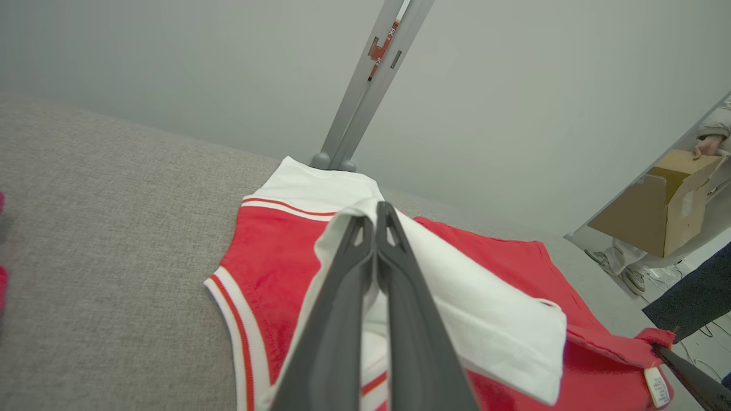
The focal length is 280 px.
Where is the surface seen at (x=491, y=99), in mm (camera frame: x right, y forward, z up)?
(290, 632, 225)

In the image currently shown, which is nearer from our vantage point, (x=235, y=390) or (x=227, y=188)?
(x=235, y=390)

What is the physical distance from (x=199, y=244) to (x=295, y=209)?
80mm

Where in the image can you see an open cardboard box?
(657,212)

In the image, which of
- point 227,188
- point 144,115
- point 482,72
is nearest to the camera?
point 227,188

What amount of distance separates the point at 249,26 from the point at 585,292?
2.248 feet

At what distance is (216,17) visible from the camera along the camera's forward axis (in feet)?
1.420

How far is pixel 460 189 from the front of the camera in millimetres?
782

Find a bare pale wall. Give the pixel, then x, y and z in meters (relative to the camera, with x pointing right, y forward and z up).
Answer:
(172,68), at (-0.330, 0.463, 0.221)

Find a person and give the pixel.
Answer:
[711,137]

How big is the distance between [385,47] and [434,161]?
30.0 centimetres

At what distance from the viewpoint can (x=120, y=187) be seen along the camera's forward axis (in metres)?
0.190

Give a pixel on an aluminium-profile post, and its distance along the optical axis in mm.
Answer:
[365, 85], 555 mm

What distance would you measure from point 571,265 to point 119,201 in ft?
2.045

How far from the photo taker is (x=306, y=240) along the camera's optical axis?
0.222m

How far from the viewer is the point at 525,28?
548 millimetres

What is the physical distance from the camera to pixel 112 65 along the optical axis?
17.31 inches

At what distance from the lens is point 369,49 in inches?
20.25

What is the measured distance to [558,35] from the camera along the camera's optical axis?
57.0 centimetres

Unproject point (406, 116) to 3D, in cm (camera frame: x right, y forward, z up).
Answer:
(9.2, 61.4, 17.9)

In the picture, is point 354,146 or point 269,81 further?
point 354,146
